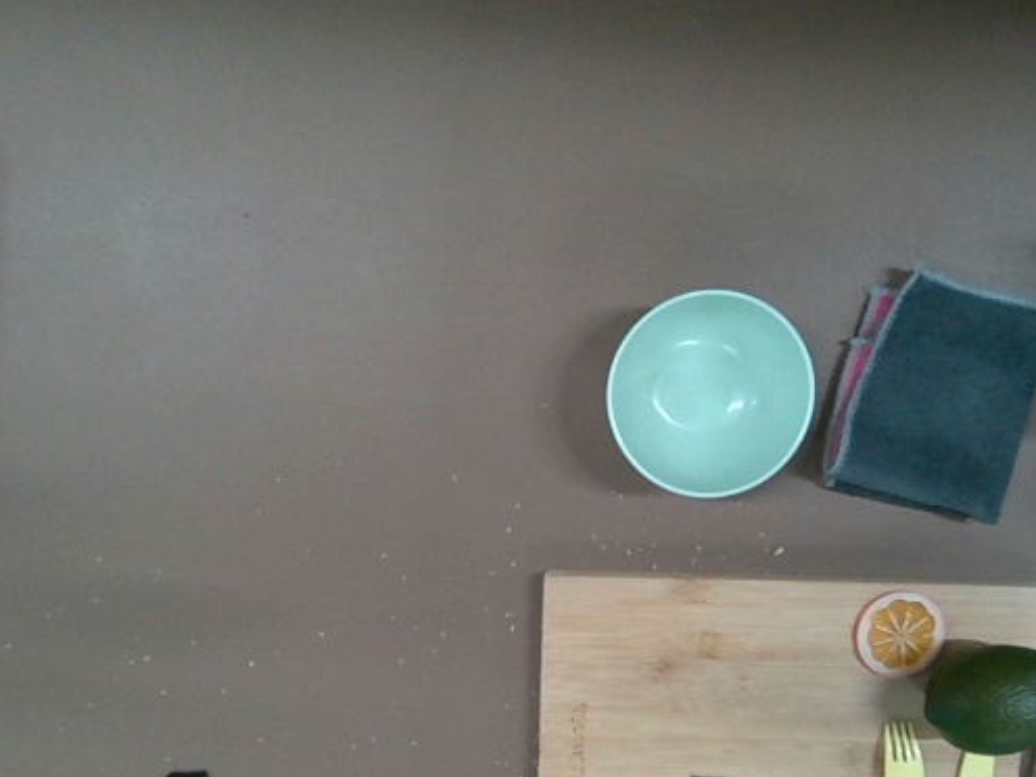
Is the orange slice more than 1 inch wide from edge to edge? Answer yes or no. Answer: Yes.
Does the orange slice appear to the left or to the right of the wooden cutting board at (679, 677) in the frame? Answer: right
